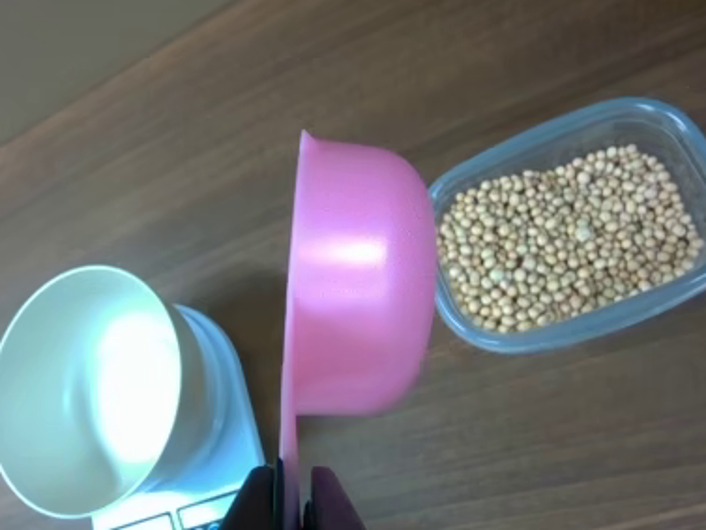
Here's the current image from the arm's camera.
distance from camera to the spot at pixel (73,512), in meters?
0.373 m

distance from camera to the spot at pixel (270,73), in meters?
0.532 m

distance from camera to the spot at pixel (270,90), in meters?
0.528 m

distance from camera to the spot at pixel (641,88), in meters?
0.425 m

